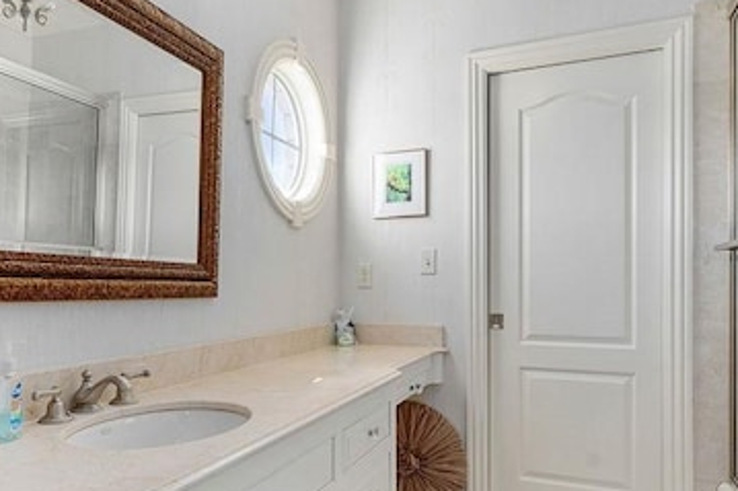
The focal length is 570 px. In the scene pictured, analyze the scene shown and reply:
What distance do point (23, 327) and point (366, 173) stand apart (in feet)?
6.27

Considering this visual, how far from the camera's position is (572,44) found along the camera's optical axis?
258 centimetres

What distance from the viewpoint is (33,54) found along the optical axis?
4.08 feet

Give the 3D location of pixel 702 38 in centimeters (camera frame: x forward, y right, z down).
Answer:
(242, 130, -81)

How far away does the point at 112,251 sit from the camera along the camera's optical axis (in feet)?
4.74

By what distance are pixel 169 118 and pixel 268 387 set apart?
85cm

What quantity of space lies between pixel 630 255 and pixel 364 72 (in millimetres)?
1498

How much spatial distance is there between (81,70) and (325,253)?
1519 millimetres

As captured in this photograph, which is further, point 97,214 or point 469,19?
point 469,19

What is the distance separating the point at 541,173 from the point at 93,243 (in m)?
1.95

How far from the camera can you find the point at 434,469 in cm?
259

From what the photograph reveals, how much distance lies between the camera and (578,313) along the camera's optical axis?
2.55m

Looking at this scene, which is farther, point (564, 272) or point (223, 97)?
point (564, 272)

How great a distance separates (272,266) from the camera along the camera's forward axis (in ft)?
7.39

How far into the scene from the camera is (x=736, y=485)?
7.03 feet

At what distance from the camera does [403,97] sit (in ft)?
9.30

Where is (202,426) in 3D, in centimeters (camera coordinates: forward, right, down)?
(139, -43, 46)

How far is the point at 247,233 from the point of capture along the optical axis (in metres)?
2.10

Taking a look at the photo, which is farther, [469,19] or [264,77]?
[469,19]

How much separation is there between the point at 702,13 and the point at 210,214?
6.83ft

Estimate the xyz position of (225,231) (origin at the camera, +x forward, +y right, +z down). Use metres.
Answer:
(1.96, -0.51, -0.05)

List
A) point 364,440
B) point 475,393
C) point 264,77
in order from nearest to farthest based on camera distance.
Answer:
point 364,440, point 264,77, point 475,393

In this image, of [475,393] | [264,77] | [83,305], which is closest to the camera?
[83,305]
